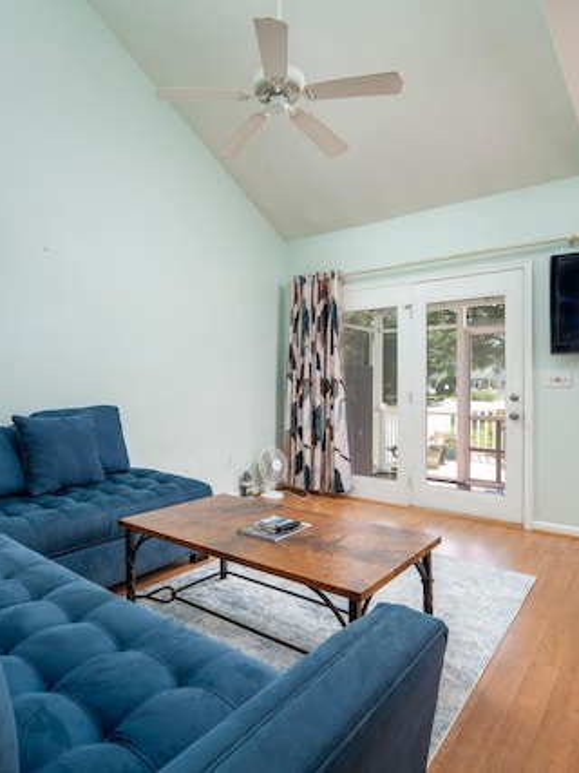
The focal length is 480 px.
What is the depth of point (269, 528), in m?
2.02
